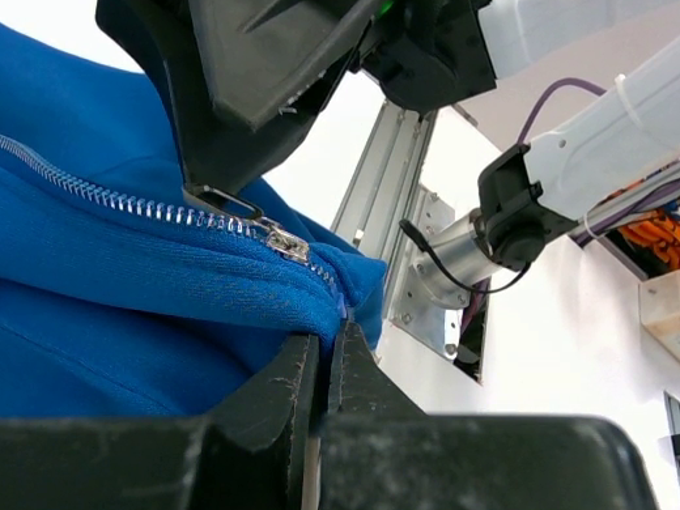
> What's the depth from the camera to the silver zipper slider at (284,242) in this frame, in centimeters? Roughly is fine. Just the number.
14
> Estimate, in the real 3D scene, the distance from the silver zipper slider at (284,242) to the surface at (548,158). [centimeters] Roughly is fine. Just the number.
33
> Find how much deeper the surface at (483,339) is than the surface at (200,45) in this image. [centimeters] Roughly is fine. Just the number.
40
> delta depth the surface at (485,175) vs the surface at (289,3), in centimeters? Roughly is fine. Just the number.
29
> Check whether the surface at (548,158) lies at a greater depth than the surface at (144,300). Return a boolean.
true
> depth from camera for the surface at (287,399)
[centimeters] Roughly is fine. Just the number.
9
